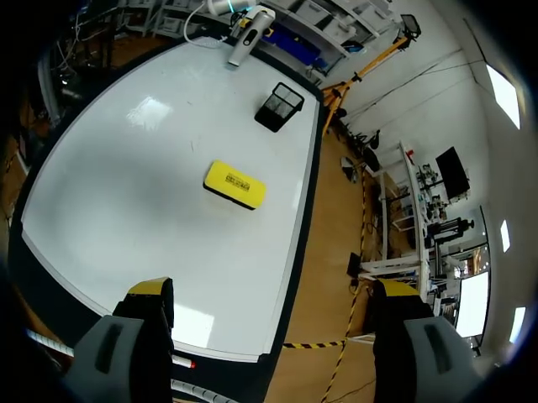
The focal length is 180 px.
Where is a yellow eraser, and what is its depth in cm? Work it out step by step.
Pixel: (224, 180)
Endpoints: (208, 172), (263, 199)
Size in pixels = √((263 − 208)² + (199 − 172)²) = 61 px
Physical size ≈ 10.8 cm
Distance from the camera = focal length × physical size / size in pixels = 180 × 10.8 / 61 = 31.9 cm
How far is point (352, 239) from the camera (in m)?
1.746
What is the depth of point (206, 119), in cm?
33.7
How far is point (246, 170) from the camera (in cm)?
35.2
